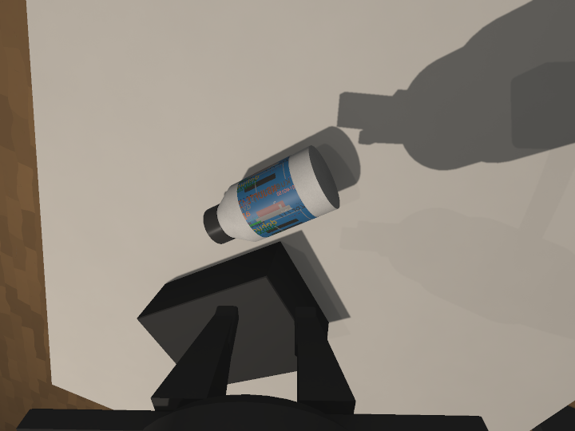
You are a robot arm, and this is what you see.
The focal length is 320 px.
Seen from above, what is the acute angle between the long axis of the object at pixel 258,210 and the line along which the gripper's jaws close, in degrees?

Around 30°

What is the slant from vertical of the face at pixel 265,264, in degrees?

Around 0°

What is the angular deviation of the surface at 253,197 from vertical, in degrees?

Around 56°

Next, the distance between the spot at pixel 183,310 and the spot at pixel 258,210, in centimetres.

Around 11.9 cm

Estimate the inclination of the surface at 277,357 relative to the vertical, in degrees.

Around 90°

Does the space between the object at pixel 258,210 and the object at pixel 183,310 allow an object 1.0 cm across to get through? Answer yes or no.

Yes

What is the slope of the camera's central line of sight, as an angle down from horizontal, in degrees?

Around 61°

